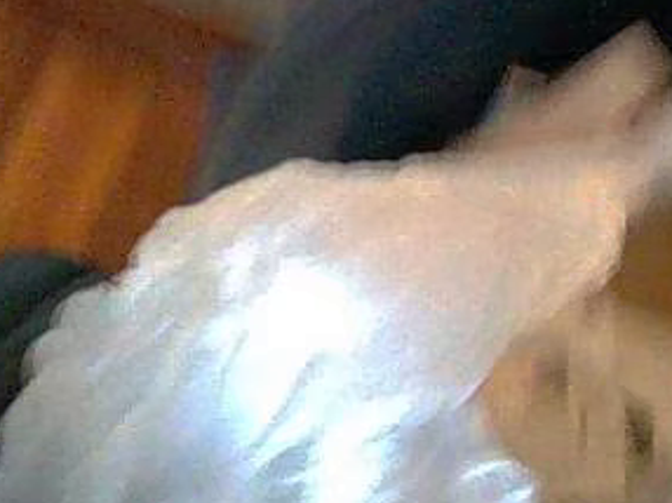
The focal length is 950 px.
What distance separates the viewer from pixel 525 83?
38.5 centimetres

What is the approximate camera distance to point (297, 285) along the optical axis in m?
0.094

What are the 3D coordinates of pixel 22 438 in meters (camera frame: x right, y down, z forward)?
(-0.024, 0.014, 0.076)

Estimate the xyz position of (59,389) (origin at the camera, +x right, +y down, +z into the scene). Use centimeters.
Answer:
(-2.2, 1.1, 7.9)

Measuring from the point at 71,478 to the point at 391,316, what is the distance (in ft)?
0.111

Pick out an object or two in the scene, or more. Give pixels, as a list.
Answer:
- crumpled clear plastic bag [290, 445]

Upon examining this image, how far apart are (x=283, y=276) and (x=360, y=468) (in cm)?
2.1

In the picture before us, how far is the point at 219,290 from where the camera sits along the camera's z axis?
95mm

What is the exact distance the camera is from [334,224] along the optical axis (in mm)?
92

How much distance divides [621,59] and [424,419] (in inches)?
11.66

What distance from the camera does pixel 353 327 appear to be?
9.5 centimetres

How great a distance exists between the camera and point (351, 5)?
1.155 feet

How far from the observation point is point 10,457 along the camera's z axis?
76 mm

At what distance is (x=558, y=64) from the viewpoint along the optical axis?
38.2 cm
